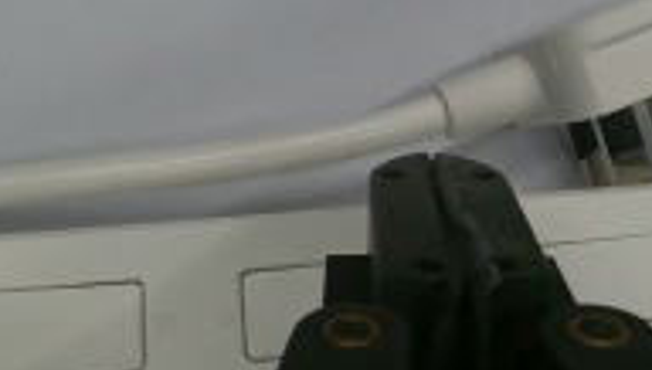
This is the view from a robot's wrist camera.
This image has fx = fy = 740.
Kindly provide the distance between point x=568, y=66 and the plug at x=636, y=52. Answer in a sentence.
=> The 3D distance between point x=568, y=66 and the plug at x=636, y=52 comes to 1.2 centimetres.
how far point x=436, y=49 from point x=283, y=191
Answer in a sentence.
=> The segment joining point x=436, y=49 and point x=283, y=191 has a length of 4.5 centimetres.
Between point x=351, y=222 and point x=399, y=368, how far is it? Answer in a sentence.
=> The Euclidean distance from point x=399, y=368 to point x=351, y=222 measures 4.8 centimetres.
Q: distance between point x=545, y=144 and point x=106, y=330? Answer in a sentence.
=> From point x=545, y=144 to point x=106, y=330 it is 9.1 centimetres.
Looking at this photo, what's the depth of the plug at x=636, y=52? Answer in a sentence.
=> Along the camera's viewing axis, the plug at x=636, y=52 is 11.9 centimetres out.
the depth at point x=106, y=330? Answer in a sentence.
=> From the lens, point x=106, y=330 is about 10.9 centimetres away.
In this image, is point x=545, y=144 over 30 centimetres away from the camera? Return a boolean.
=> False
